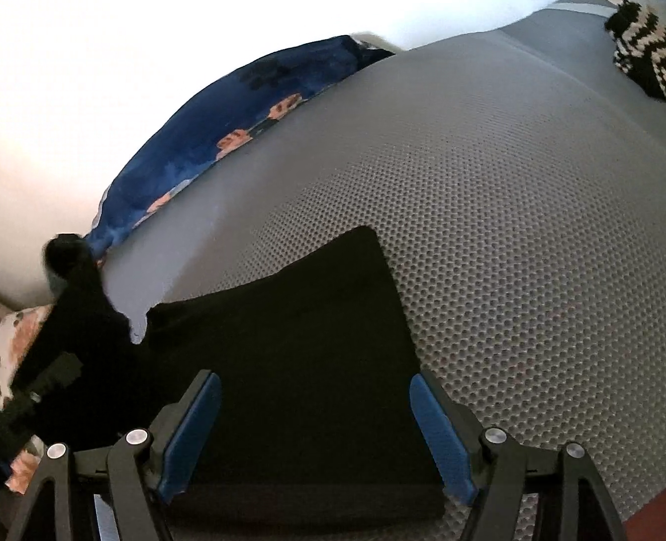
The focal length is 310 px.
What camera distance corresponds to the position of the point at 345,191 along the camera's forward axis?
0.883 ft

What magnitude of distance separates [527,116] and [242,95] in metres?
0.383

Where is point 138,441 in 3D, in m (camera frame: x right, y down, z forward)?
(-0.052, 0.046, 0.061)

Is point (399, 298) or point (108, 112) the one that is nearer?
point (399, 298)

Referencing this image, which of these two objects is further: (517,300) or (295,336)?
(295,336)

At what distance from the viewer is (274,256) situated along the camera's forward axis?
264mm

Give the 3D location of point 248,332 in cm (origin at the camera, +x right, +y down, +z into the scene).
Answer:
(-6.1, 4.5, 21.3)

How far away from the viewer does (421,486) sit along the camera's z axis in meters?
0.114

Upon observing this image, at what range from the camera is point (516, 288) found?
15.2cm

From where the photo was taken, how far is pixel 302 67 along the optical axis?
0.382 m

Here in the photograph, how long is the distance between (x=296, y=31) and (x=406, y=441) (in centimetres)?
55.9

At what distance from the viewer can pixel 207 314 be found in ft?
0.806

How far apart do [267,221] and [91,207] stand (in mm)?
582

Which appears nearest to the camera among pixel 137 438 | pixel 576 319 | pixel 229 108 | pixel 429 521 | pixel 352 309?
pixel 137 438

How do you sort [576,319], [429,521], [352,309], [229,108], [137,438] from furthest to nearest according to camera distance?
[229,108], [352,309], [576,319], [429,521], [137,438]

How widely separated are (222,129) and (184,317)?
31.5 cm

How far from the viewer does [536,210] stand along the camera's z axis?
0.560 feet

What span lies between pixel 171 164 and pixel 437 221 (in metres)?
0.441

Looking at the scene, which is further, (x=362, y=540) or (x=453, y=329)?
(x=453, y=329)

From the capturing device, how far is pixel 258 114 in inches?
16.37

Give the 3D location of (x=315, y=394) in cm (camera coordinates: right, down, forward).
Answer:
(-1.0, 7.0, 16.4)

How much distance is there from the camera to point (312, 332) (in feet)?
0.622

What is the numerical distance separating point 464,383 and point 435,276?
0.225 ft
